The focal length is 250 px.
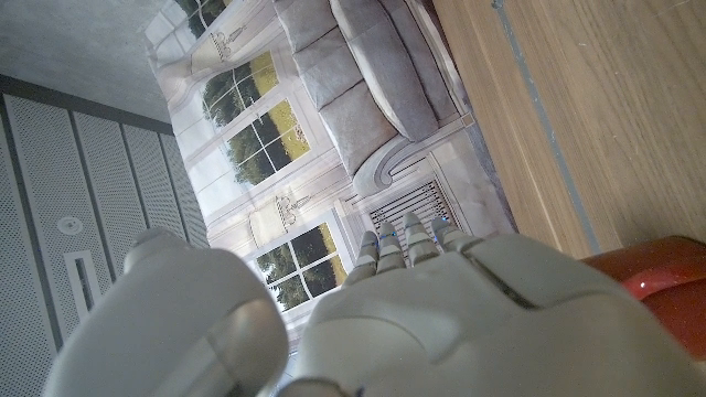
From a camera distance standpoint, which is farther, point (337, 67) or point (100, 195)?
point (100, 195)

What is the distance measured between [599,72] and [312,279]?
63.3cm

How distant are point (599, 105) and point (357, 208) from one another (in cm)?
48.2

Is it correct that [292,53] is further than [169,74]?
No

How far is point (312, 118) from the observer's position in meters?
0.675

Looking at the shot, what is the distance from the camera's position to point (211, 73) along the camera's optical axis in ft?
2.536

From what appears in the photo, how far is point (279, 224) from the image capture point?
717mm

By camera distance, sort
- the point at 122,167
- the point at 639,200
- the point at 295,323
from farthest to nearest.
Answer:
the point at 122,167 → the point at 295,323 → the point at 639,200

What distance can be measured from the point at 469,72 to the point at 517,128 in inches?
7.29

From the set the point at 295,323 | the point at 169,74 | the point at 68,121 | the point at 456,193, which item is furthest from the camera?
the point at 68,121

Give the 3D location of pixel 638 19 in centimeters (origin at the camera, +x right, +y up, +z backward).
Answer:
(20.5, 12.2, -17.4)

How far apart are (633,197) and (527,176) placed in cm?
19.8

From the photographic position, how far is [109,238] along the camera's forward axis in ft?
3.644

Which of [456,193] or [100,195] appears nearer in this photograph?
[456,193]

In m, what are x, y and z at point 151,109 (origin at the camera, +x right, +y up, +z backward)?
(-1.192, 0.536, -1.480)

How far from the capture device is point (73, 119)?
1149 millimetres

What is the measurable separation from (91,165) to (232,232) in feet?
3.160

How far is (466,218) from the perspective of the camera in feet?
1.920

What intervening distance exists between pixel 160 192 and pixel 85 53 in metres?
0.655

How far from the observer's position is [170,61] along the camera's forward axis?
0.851m

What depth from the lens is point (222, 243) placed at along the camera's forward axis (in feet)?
2.519

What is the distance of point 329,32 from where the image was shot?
2.248 feet

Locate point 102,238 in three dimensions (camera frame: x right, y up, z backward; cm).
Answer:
(-109.4, -13.2, -108.6)
